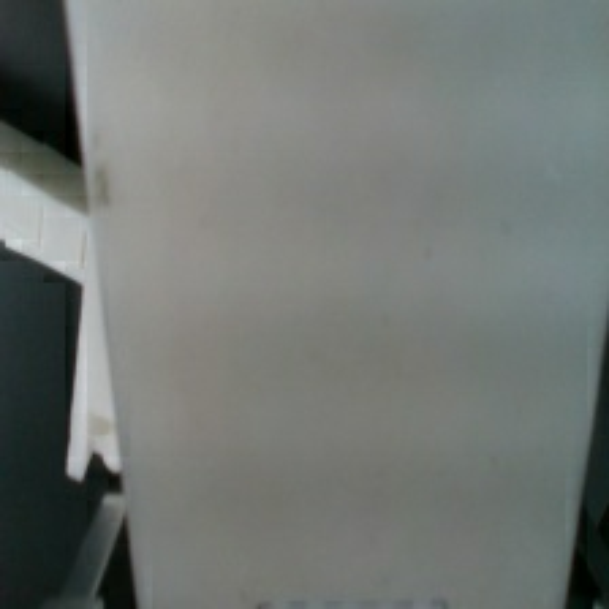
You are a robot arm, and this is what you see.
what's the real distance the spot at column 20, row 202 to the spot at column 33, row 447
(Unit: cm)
About 9.6 cm, straight-line.
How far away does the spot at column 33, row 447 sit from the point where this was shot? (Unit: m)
The camera is 0.263 m from the spot at column 33, row 447.
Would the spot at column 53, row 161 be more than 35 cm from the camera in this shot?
No.
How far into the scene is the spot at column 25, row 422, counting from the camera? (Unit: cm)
Somewhere near 25.9 cm.
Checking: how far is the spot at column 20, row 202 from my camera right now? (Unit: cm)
I'd say 21.2 cm.
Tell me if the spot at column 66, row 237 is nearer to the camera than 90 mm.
No.
